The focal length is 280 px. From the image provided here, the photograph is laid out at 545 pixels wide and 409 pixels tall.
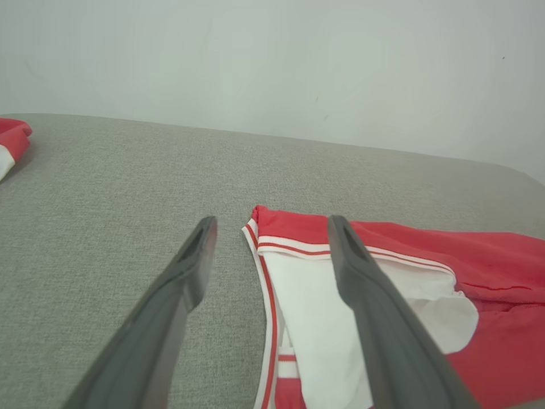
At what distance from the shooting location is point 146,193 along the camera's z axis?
0.271 metres

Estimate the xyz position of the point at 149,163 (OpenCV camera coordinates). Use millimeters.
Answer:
(-143, -48, 318)

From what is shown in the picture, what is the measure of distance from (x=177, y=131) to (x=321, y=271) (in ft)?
1.051

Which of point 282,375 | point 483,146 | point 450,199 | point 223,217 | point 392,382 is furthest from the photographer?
point 483,146

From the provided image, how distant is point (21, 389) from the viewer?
138mm

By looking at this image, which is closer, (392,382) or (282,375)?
(392,382)

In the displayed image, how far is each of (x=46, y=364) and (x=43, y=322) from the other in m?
0.027

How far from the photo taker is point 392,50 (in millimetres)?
588

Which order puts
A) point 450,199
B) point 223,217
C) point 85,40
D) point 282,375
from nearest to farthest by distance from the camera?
point 282,375, point 223,217, point 450,199, point 85,40

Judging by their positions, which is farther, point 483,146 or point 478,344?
point 483,146

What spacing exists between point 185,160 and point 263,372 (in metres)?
0.252

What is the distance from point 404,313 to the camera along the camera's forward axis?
0.065 meters

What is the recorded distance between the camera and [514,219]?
36.9cm

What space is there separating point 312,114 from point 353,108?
0.097 m

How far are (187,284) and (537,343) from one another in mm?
289

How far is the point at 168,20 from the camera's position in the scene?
50.0 cm

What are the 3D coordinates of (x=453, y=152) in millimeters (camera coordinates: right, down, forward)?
(494, -142, 755)

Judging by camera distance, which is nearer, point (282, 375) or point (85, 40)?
point (282, 375)

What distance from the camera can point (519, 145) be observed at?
77.5 centimetres

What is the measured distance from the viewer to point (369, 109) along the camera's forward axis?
0.655m

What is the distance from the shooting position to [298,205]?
11.62 inches

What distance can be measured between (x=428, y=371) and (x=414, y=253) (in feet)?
0.668

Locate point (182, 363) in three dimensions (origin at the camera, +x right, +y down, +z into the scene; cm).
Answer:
(-5.6, 9.9, 16.4)
